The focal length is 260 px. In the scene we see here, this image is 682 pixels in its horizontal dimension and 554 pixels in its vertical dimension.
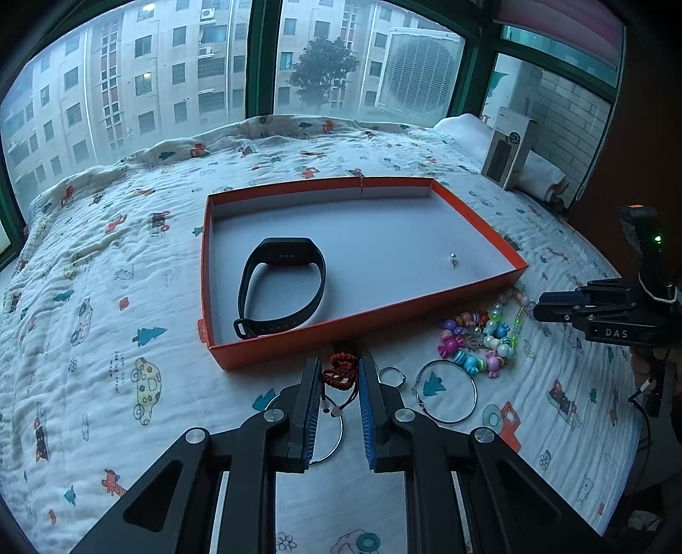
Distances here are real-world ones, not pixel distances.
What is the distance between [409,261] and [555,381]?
187mm

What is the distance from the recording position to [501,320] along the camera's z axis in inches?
8.42

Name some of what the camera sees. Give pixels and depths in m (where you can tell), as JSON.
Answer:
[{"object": "black wristband", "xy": [281, 290], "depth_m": 0.207}, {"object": "small ring", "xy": [390, 376]}, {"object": "red braided cord bracelet", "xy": [341, 370]}, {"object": "orange tray", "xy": [277, 349], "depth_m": 0.158}, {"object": "small pearl stud", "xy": [452, 258], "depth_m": 0.258}, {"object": "rolled white towel", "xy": [541, 174], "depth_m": 0.431}]

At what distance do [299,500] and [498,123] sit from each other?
643mm

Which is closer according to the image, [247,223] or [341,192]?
[247,223]

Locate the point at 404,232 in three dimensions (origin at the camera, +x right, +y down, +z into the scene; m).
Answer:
(0.070, -0.070, 0.279)

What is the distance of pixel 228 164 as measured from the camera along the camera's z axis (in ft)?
1.16

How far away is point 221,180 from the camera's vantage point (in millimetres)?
319

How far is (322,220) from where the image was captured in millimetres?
275

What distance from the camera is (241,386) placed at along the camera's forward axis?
152 millimetres

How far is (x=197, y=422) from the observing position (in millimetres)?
131

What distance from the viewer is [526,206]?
0.42 meters

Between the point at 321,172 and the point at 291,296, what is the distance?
241 mm

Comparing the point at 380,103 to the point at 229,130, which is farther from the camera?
the point at 380,103

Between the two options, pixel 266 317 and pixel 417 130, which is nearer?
pixel 266 317

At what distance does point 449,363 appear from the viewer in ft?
0.59

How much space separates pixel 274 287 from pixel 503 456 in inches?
7.54

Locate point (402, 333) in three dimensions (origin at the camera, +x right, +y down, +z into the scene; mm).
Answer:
(46, 28, 193)
